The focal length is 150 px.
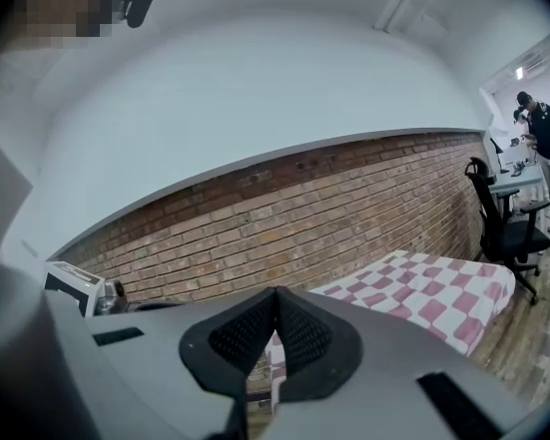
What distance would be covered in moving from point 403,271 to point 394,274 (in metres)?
0.043

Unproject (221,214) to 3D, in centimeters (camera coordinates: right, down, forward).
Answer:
(-26.1, -2.8, 71.0)

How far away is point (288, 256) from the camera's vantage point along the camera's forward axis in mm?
714

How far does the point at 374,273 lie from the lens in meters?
0.614

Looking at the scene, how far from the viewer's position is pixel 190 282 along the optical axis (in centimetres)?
68.9

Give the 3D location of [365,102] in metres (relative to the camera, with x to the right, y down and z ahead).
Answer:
(0.501, -0.653, 0.625)

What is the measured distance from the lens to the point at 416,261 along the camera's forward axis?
52.4 cm

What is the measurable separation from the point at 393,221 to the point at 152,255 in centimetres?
137.0

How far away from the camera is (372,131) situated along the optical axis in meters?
0.620

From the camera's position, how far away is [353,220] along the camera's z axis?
2.412ft

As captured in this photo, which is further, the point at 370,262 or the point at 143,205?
the point at 370,262

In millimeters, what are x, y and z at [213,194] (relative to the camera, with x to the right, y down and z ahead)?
(-306, -126, 712)

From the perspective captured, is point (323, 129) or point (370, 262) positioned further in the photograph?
point (370, 262)

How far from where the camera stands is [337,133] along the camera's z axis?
60.7cm

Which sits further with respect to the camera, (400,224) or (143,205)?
(400,224)

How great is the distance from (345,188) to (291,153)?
1.108 ft

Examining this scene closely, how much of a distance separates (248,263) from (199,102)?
2.670ft

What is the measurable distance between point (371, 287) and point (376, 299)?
88 millimetres

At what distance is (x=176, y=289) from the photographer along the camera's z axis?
684mm

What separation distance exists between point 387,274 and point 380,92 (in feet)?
3.457

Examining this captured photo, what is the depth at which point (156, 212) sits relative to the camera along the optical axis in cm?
69.5
